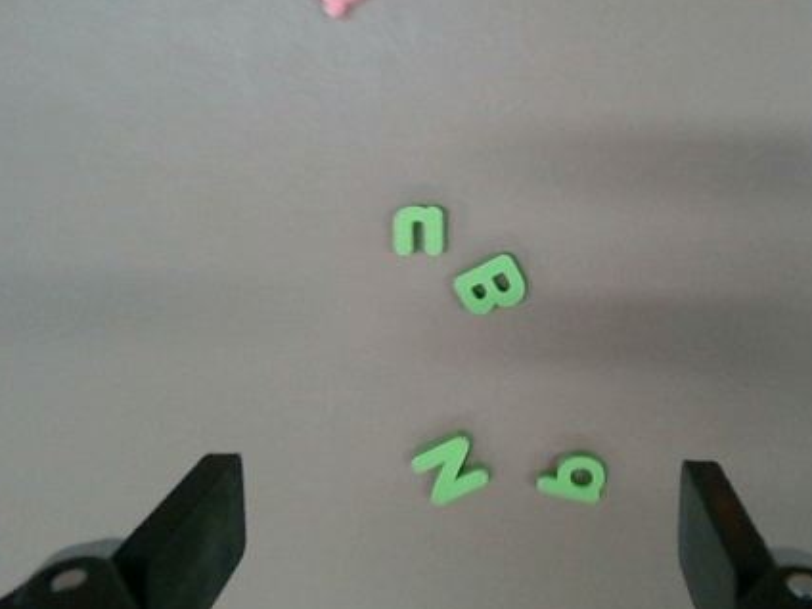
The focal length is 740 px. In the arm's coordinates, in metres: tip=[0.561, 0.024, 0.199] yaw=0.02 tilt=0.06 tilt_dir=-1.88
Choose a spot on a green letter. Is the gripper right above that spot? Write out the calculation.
Green letter: at (493, 284)
Where the gripper would land: (496, 283)
Error right in the image ≈ -0.002 m
Error up in the image ≈ 0.000 m
Image right, in the arm's axes = (cos(yaw), sin(yaw)) = (cos(0.02), sin(0.02)) = (1.000, 0.020)
Image up, in the arm's axes = (-sin(yaw), cos(yaw)) = (-0.020, 1.000)
Move = error right * image right + error up * image up = -0.002 * (1.000, 0.020) + 0.000 * (-0.020, 1.000) = (-0.002, 0.000) m
New position = tip + move = (0.561, 0.024) + (-0.002, 0.000) = (0.559, 0.024) m
Distance to move = sqrt((-0.002)^2 + 0.000^2) = 0.002 m
Lined up (within 0.02 m)? 0.002 < 0.02, so yes
